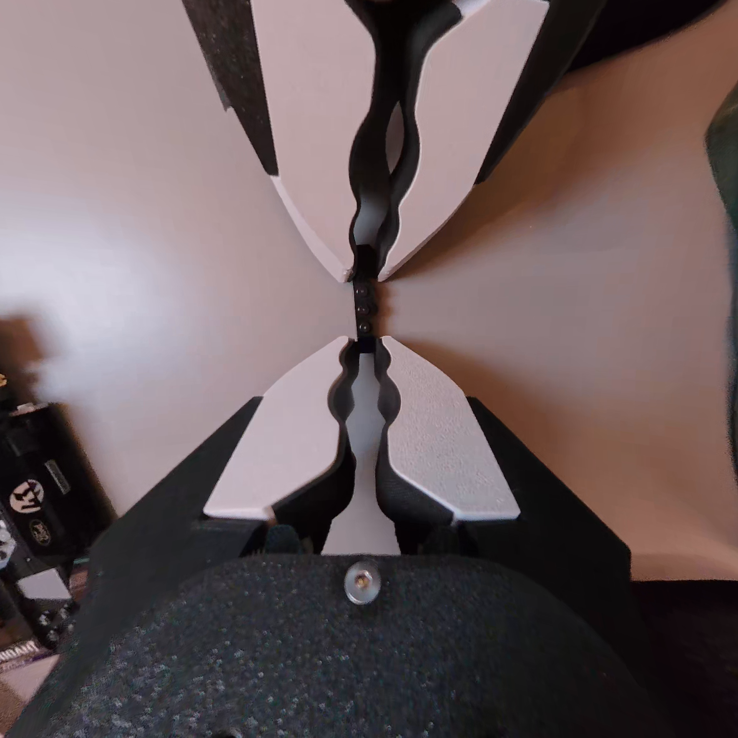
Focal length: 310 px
Query: Checking: how far is the pale matte tabletop @ (139, 239) from point (544, 172), in millimeters?
Result: Somewhere around 190 millimeters.
Query: How far off is point (484, 195) from whoever took this picture, in millimeters?
Result: Approximately 149 millimeters.
Query: If I'm looking through this camera, how far away is the pale matte tabletop @ (139, 239), in millimeters?
Result: It's 136 millimeters away.
Query: Camera-to-point (40, 54) range, in millimeters?
Result: Close to 122 millimeters.
Query: Range to point (733, 547), in millimeters?
Result: I'd say 200 millimeters.
Query: What is the depth value of point (301, 15), in millimeters?
Result: 65 millimeters or so.
